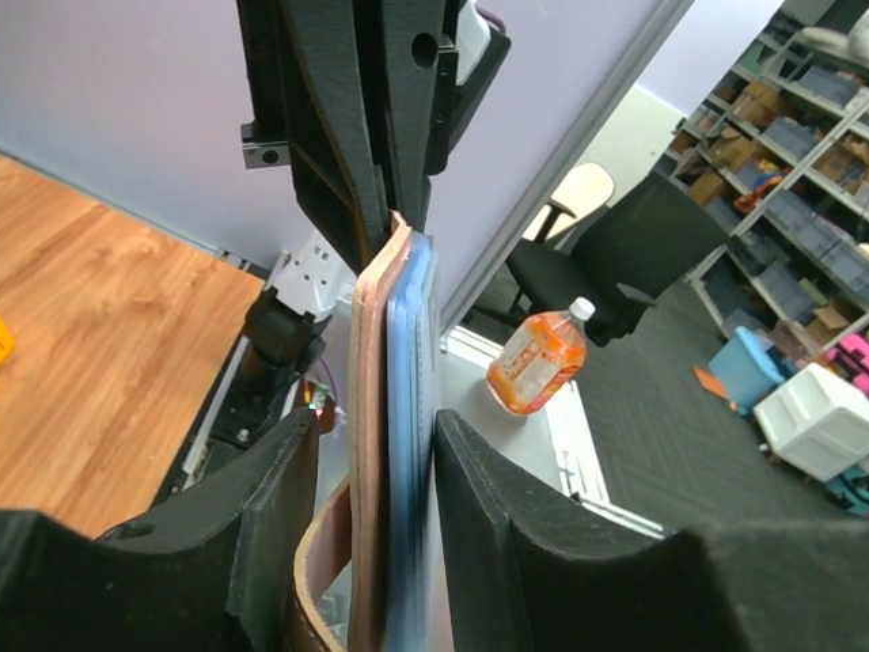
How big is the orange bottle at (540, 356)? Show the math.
Actual size ≈ 20.4 cm
Edges: (500, 404), (589, 301)
Apparent size = √((589 - 500)² + (404 - 301)²) = 136 px
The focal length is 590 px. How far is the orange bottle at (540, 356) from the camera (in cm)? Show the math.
Distance = focal length × actual size / apparent size = 590 × 20.4 / 136 = 88.5 cm
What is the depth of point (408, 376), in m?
0.115
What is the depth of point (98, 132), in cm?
86.0
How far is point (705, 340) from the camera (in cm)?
423.4
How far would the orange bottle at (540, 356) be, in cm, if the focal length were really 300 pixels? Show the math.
Distance = focal length × actual size / apparent size = 300 × 20.4 / 136 = 45.0 cm
